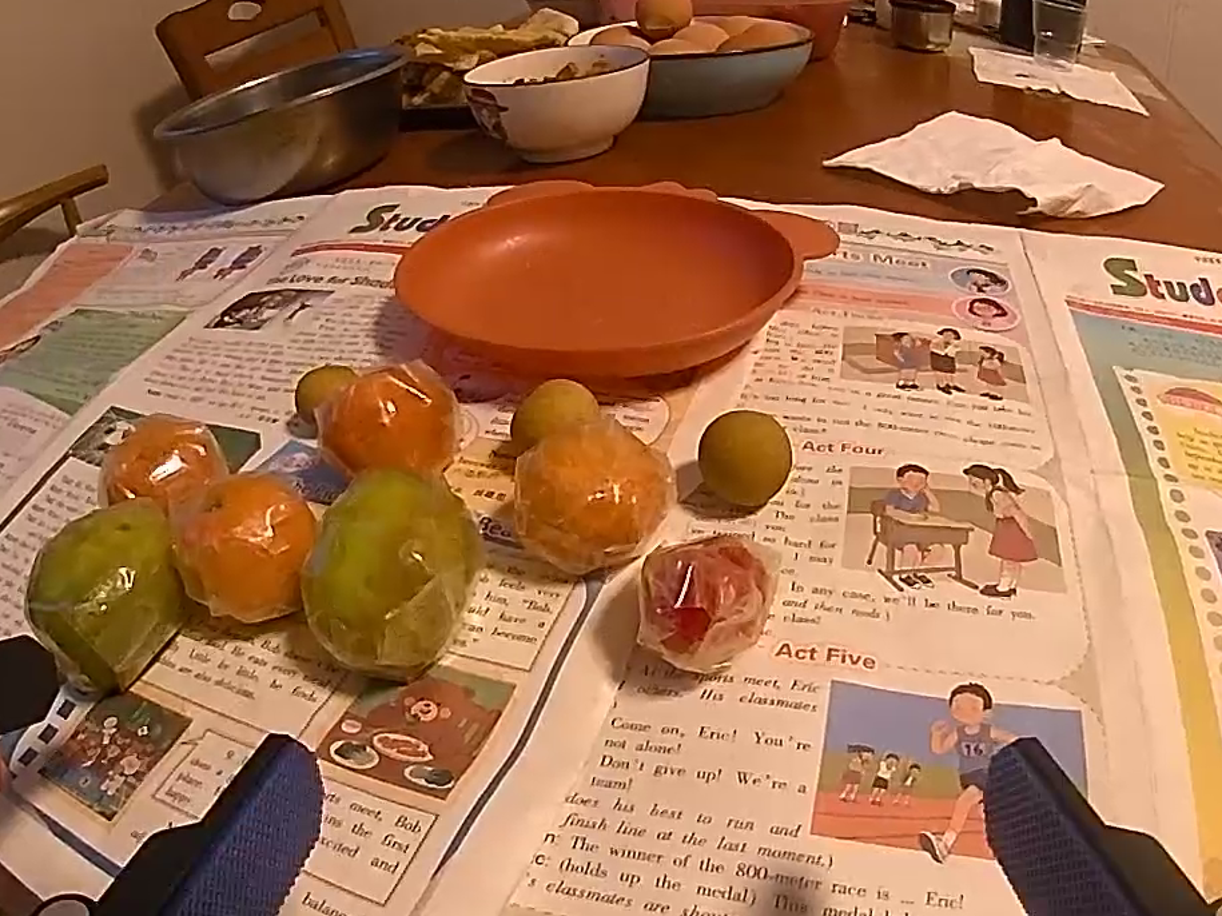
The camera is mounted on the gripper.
To find the wrapped fruits in a copy of this photo rotated 180 degrees, should you look on the left or right?
=> right
If a pan meant to centre the wrapped fruits went the right way but far too far, which edge of the view would the wrapped fruits drift toward, left or right?
=> right
